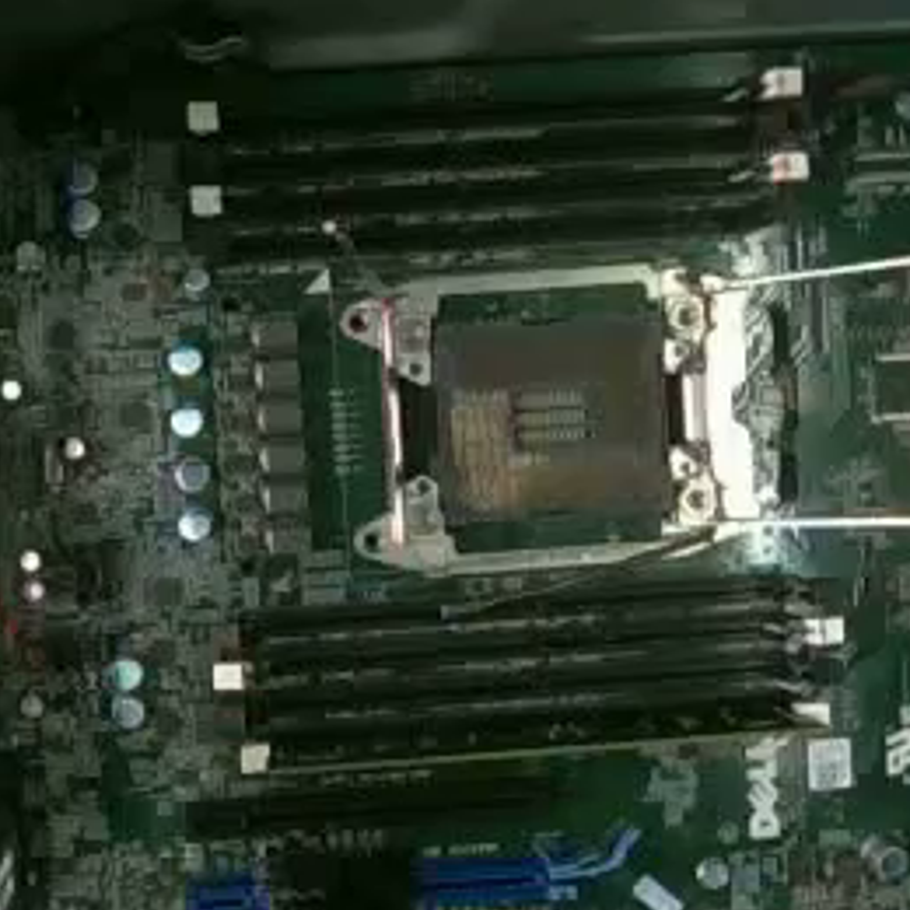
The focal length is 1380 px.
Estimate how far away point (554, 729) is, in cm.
34.8
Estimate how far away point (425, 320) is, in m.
0.348
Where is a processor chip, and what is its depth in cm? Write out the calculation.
Location: (554, 411)
Edges: (440, 424), (664, 414)
Span in pixels = √((664 - 440)² + (424 - 414)²) = 224 px
Real span ≈ 5.7 cm
Depth = focal length × real span / span in pixels = 1380 × 5.7 / 224 = 35.1 cm
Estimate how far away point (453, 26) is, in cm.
33.1
